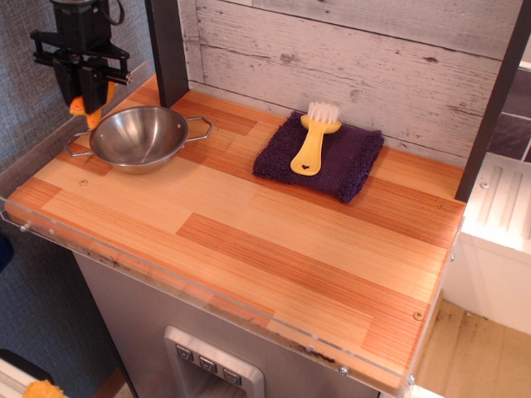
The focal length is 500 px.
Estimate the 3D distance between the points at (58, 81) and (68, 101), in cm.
2.2
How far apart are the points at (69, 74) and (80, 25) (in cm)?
5.8
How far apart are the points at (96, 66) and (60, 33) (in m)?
0.041
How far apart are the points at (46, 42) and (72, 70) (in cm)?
3.2
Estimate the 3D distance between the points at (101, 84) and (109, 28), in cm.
5.6
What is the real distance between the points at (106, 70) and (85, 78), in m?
0.022
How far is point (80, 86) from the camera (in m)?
0.508
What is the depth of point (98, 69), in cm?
46.8
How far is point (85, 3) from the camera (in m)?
0.434
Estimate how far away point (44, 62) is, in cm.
49.0
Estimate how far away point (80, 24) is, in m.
0.444
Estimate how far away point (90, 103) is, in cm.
49.1
